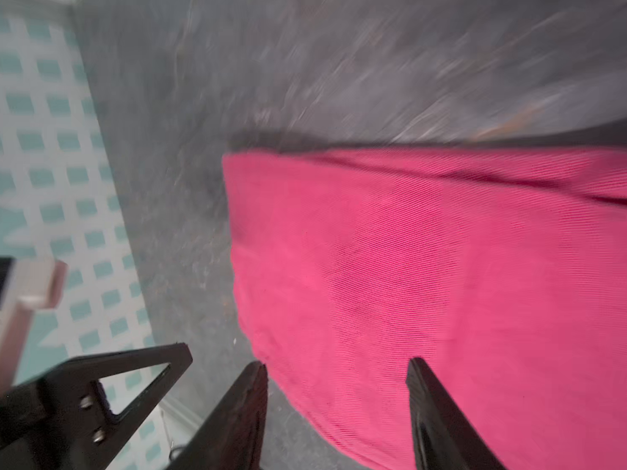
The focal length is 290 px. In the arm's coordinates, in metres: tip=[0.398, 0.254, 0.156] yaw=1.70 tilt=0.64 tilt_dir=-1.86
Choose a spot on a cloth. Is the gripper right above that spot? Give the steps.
Cloth: pixel (485, 285)
Spot straight below the gripper: (439, 272)
Offset right in the image ≈ 0.028 m
Offset up in the image ≈ -0.004 m
Image right, in the arm's axes = (cos(yaw), sin(yaw)) = (cos(1.70), sin(1.70)) = (-0.129, 0.992)
Image up, in the arm's axes = (-sin(yaw), cos(yaw)) = (-0.992, -0.129)
Move = offset right × image right + offset up × image up = 0.028 × (-0.129, 0.992) + (-0.004) × (-0.992, -0.129) = (0.000, 0.028) m
Target = tip + move = (0.398, 0.254) + (0.000, 0.028) = (0.398, 0.282) m
Length of the move = √(0.000² + 0.028²) = 0.028 m
Lined up (within 0.02 m)? 0.028 ≥ 0.02, so no
